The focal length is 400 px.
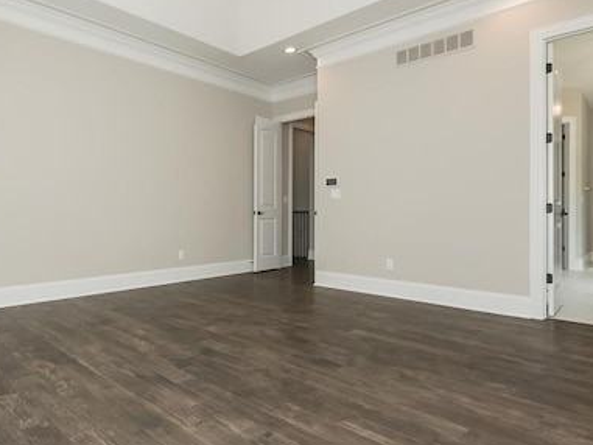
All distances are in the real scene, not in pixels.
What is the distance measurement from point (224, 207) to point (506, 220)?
3542 mm

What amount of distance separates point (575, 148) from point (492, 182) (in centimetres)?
436

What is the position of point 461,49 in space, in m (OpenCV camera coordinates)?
(1.61, -1.77, 4.33)

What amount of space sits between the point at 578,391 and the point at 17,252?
177 inches

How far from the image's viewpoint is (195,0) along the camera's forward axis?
455cm

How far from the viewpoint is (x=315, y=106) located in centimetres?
587

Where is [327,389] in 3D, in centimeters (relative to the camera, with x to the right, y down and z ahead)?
(14, 90, 222)

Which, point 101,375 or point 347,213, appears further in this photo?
point 347,213

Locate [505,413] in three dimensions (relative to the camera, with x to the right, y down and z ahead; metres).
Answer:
(0.96, 0.90, 2.12)

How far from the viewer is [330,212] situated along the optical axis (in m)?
5.28

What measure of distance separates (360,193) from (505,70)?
185 centimetres

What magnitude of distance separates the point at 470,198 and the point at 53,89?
4.50m

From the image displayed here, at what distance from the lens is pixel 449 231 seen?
445 cm

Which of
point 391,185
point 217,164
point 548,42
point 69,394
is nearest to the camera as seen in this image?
point 69,394

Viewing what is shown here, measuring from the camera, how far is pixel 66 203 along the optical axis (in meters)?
4.03

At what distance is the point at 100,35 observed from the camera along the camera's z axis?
13.9ft

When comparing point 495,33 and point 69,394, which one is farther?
point 495,33

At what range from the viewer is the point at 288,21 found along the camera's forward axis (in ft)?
15.4

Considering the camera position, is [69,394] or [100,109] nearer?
[69,394]

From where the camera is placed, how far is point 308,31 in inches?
183

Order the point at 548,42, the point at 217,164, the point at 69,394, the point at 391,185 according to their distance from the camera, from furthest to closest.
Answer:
the point at 217,164 > the point at 391,185 > the point at 548,42 > the point at 69,394

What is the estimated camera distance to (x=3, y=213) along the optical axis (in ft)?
11.5

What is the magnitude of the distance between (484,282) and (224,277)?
10.6ft
